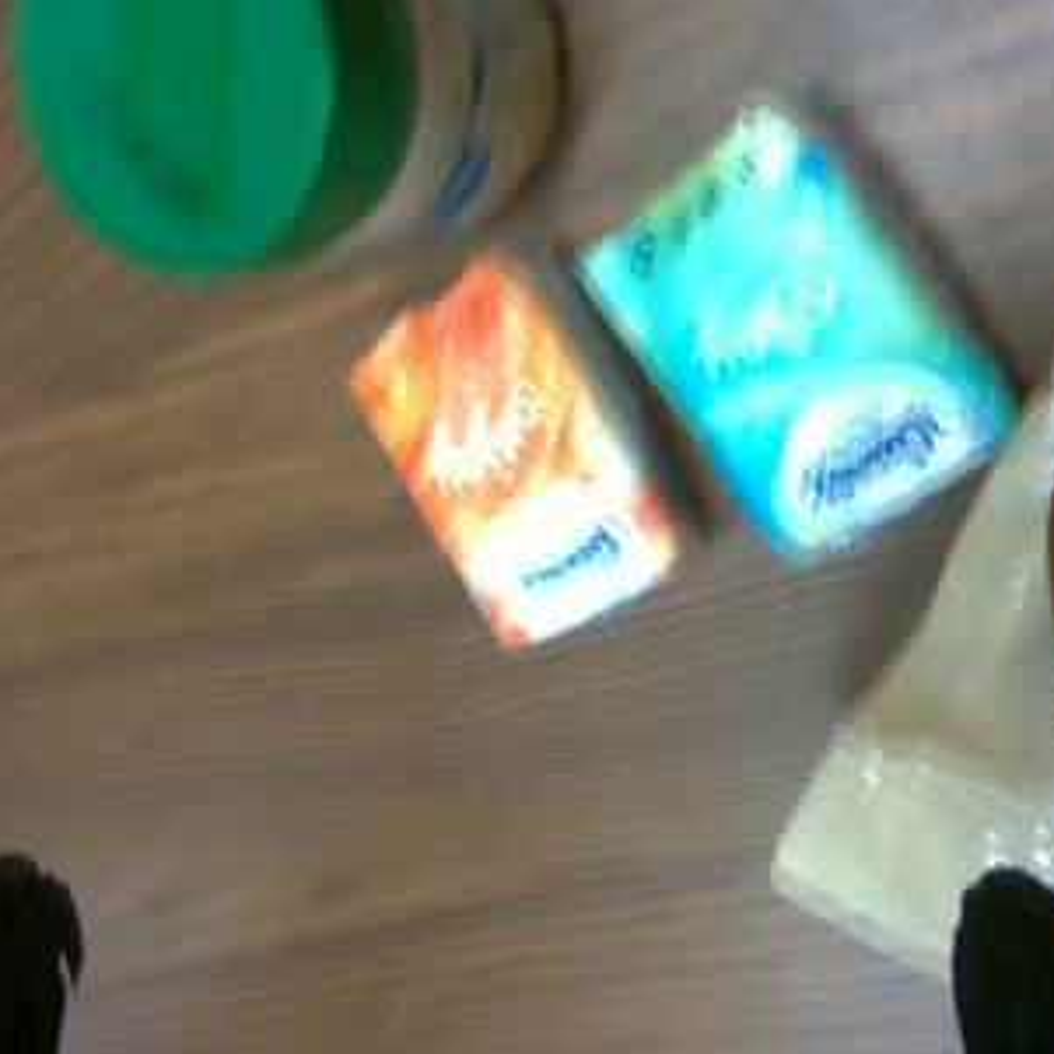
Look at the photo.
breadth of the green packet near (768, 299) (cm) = 5
